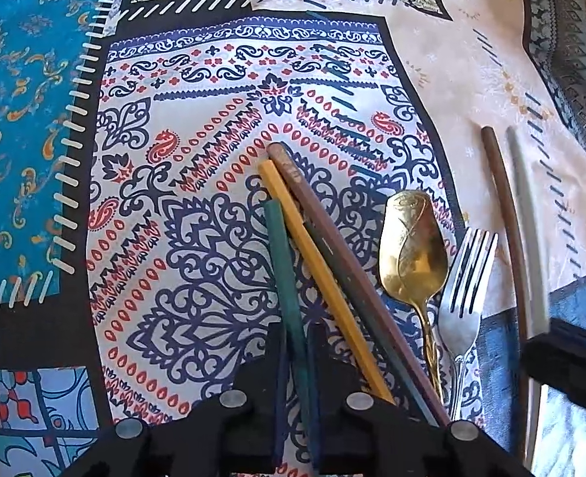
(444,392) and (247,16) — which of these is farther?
(247,16)

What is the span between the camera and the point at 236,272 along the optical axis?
0.129 meters

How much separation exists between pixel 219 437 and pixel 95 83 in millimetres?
172

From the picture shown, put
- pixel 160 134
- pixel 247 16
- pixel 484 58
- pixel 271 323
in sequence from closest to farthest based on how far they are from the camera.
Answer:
pixel 271 323
pixel 160 134
pixel 247 16
pixel 484 58

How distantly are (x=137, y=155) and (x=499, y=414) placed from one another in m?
0.215

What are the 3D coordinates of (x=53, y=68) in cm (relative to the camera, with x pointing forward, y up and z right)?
(14.0, 10.0, -13.9)

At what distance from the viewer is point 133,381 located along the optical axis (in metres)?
0.111

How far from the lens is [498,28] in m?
0.216

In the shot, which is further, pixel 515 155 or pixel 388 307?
pixel 515 155

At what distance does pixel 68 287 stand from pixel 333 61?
170 mm

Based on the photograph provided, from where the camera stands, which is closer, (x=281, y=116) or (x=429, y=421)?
(x=429, y=421)

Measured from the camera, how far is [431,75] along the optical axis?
0.573ft

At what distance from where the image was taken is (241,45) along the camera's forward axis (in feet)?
0.514

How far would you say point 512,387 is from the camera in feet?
0.440

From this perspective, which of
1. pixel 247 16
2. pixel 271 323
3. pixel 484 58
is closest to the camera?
pixel 271 323

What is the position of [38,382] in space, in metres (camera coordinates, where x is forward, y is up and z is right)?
(0.102, -0.059, -0.108)

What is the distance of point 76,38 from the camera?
0.147m

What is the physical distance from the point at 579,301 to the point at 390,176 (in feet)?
0.511

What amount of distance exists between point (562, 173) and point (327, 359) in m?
0.214

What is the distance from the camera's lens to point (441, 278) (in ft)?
0.447

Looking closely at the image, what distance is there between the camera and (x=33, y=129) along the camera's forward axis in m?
0.130

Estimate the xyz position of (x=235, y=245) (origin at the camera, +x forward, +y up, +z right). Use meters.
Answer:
(0.132, -0.003, -0.023)

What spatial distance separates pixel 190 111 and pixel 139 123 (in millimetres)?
25
